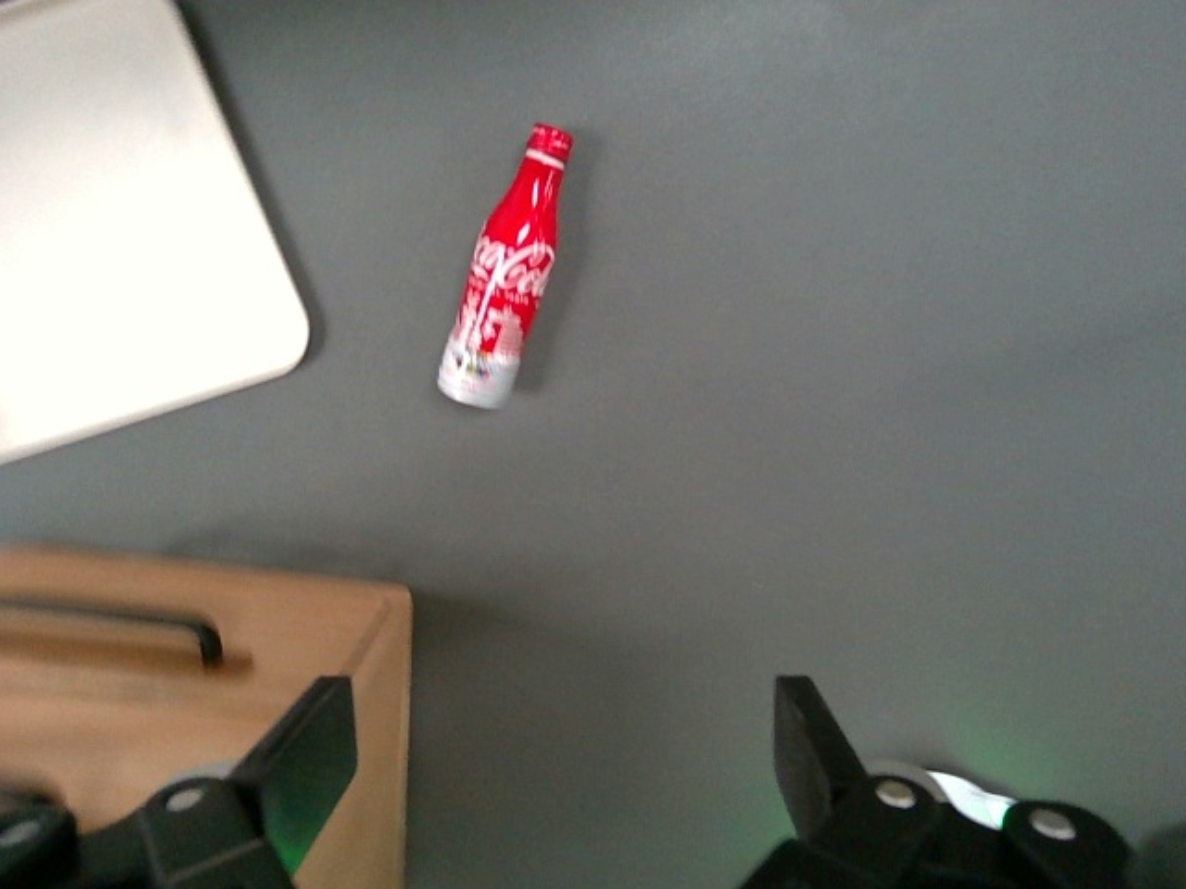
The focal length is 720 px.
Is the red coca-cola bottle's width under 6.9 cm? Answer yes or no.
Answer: yes
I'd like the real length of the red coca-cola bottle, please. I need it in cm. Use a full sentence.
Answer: The physical length of the red coca-cola bottle comes to roughly 18.5 cm.
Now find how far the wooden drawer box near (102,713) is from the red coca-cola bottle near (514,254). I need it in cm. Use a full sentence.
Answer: Measured in 3D, the distance from the red coca-cola bottle near (514,254) to the wooden drawer box near (102,713) is 36.9 cm.
